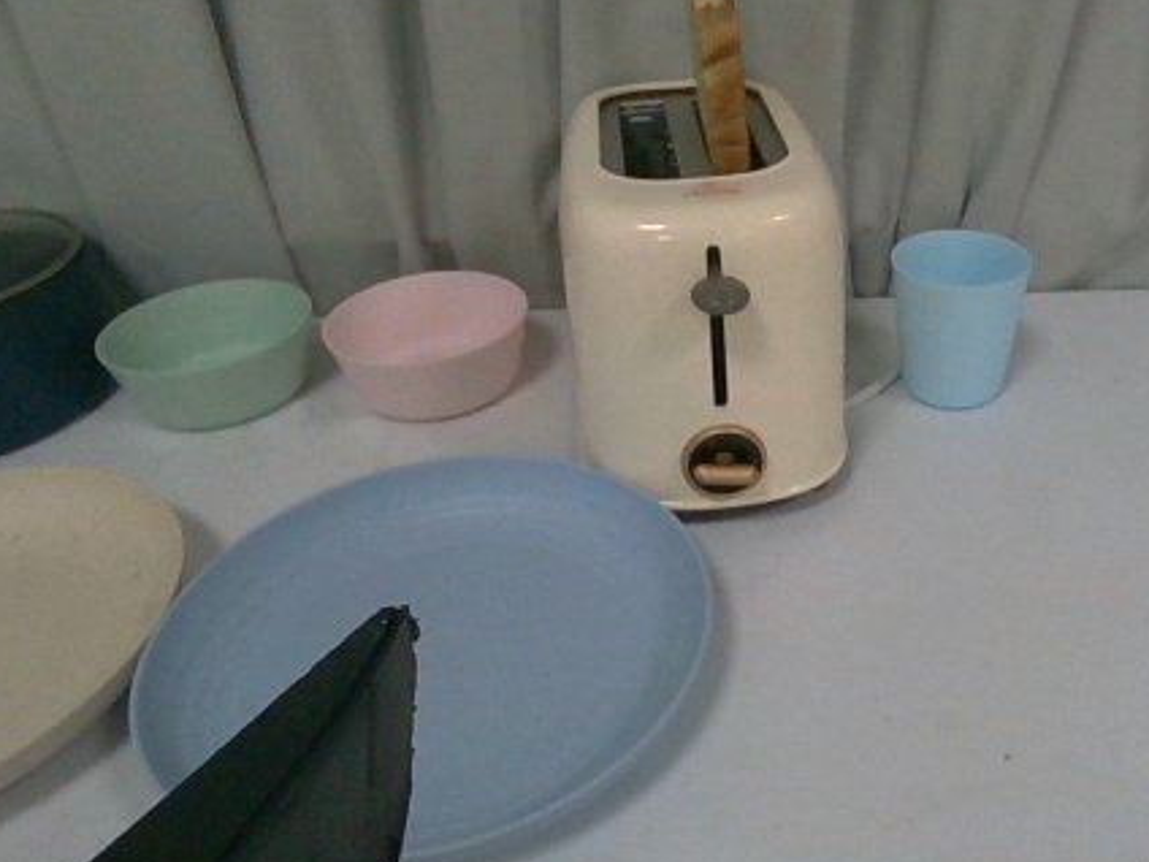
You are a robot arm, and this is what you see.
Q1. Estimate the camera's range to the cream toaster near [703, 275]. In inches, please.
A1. 18

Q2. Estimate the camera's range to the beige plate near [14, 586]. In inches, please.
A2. 20

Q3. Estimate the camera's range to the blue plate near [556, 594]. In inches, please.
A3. 19

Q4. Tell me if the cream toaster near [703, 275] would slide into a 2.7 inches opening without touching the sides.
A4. nope

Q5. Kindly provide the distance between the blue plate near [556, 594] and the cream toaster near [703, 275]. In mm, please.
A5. 159

